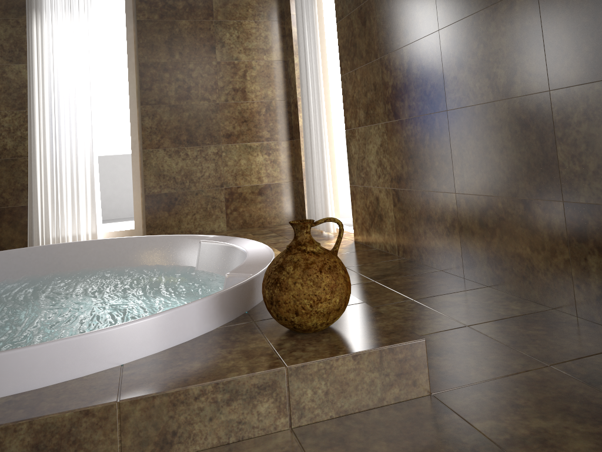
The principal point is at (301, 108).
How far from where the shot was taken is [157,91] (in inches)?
164

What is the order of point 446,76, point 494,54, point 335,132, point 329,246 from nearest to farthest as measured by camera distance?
point 494,54, point 446,76, point 329,246, point 335,132

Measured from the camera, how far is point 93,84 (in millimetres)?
4024

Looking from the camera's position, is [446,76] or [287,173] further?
[287,173]

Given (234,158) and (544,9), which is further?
(234,158)

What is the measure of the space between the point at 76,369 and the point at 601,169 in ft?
4.81

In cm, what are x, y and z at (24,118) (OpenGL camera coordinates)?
(-210, -7, -386)

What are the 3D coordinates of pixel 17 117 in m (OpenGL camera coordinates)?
(-2.14, -0.06, -3.85)

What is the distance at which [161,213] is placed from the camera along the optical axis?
4073 mm

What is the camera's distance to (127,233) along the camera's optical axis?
13.4ft

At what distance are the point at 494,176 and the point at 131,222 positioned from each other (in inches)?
188

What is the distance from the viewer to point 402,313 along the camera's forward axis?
1.74 metres

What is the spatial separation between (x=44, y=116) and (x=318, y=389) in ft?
11.3

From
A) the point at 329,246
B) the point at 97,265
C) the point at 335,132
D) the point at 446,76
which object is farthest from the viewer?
the point at 335,132

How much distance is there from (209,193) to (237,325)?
2904mm

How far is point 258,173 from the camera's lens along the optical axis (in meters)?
4.34

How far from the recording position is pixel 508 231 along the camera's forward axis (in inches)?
73.6

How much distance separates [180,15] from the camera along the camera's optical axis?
429cm

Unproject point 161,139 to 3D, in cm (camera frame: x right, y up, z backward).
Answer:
(-114, -25, -414)

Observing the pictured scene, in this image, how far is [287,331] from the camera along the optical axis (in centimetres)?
129

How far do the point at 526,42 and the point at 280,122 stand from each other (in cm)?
289

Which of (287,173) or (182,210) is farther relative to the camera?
(287,173)

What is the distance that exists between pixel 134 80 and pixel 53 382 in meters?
3.37
